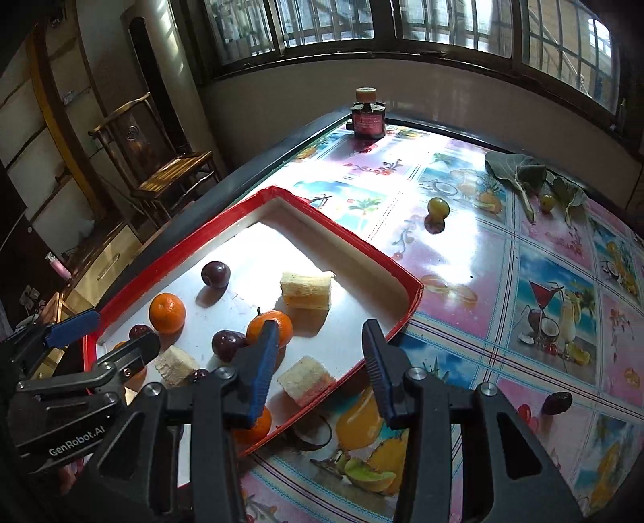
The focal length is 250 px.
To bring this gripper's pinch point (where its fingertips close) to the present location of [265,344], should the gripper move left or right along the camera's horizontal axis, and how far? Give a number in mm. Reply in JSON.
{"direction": "left", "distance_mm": 23}

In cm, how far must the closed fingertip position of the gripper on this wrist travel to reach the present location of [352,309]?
6.2

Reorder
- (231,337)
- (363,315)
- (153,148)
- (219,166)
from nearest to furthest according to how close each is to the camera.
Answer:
(231,337)
(363,315)
(153,148)
(219,166)

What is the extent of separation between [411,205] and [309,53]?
49.93 inches

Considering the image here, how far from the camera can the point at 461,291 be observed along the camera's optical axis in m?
0.181

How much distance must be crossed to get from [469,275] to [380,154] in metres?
0.230

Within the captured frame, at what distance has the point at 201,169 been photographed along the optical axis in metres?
1.249

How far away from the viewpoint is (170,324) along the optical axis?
0.586ft

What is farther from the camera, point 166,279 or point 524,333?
point 166,279

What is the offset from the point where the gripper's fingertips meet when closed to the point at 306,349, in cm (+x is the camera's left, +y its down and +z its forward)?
(1.0, 2.5, 4.2)

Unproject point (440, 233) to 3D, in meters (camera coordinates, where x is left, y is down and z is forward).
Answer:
(-0.120, -0.032, 0.224)

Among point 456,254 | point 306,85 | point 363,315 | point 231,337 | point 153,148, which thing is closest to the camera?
point 231,337

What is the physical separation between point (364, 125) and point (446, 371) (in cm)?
36.8

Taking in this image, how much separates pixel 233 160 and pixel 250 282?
72.48 inches

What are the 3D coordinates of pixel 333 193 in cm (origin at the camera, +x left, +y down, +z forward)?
(-1.7, -8.5, 28.6)

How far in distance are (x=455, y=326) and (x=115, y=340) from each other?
0.334 metres

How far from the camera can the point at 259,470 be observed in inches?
4.72

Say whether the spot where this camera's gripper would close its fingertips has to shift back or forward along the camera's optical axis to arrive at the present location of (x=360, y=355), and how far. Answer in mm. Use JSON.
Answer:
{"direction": "forward", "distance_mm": 34}

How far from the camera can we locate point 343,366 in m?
0.160

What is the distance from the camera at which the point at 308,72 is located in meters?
0.953

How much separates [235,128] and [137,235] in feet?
3.211

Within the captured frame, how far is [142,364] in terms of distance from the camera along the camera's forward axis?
0.101 meters

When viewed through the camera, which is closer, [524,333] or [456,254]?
[524,333]

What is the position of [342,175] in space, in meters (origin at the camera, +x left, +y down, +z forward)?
(-0.031, -0.117, 0.309)

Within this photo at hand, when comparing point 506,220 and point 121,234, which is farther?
point 121,234

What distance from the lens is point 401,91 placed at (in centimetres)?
83.3

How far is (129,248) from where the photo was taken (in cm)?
124.0
